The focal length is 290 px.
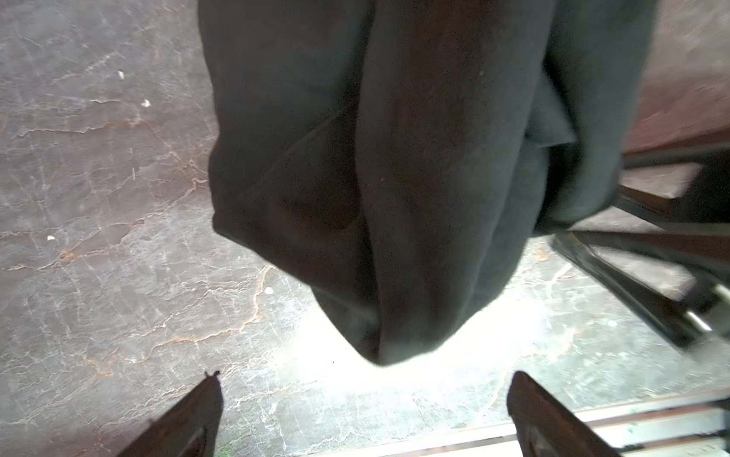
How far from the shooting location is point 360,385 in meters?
0.275

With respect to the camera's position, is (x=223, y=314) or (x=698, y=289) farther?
(x=223, y=314)

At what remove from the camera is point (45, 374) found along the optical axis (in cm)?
25.9

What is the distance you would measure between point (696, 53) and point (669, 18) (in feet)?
0.134

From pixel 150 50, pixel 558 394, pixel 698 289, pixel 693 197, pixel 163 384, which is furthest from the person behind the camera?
pixel 558 394

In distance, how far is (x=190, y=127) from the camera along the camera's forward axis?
0.824 feet

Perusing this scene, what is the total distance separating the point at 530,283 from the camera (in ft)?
0.909

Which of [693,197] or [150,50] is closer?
[693,197]

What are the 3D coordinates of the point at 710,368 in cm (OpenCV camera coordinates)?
(34.9, 13.2, 29.3)

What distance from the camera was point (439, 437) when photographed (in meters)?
0.283

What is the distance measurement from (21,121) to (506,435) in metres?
0.511

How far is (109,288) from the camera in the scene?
0.257 metres

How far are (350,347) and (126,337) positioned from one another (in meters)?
0.201

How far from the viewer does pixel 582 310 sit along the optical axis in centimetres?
28.2

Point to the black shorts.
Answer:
(402, 147)

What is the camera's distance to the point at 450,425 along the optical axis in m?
0.283

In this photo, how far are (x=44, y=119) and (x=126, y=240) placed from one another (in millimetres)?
115

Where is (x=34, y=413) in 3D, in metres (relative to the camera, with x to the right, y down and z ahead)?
(-0.295, 0.154, 0.261)
